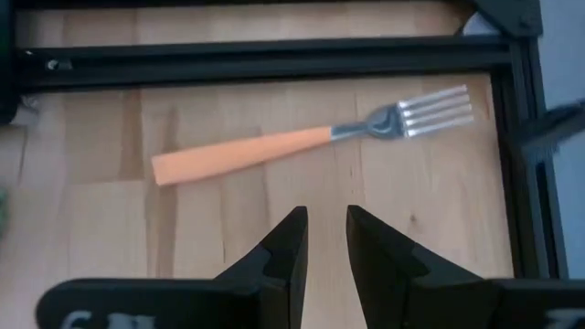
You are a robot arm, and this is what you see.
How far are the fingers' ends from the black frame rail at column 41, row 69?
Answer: About 0.194 metres.
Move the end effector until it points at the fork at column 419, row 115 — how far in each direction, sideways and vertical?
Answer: Right: 0.074 metres and up: 0.020 metres.
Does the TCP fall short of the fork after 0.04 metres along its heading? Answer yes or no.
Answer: Yes.
